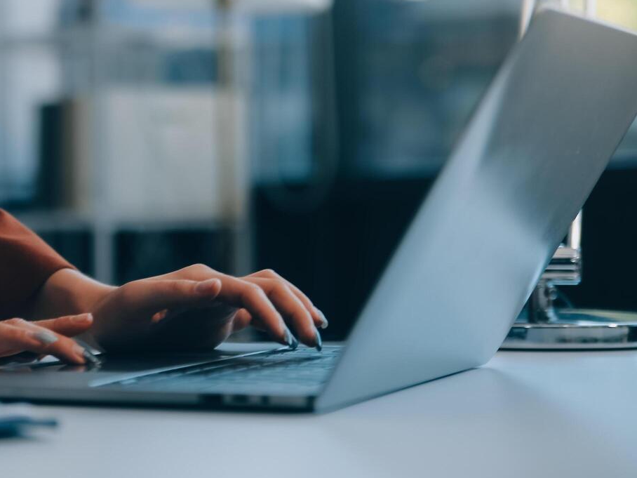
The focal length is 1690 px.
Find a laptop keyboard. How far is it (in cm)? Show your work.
Location: (248, 374)
Opposite edges: (106, 384), (335, 363)
Apparent span = sqrt((335 - 106)^2 + (384 - 363)^2) = 230 px
True span ≈ 19.0 cm
Distance from the camera = focal length * true span / apparent span = 1690 * 19.0 / 230 = 139.6 cm
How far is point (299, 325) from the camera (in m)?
1.561
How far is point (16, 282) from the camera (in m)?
1.793
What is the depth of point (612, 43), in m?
1.406
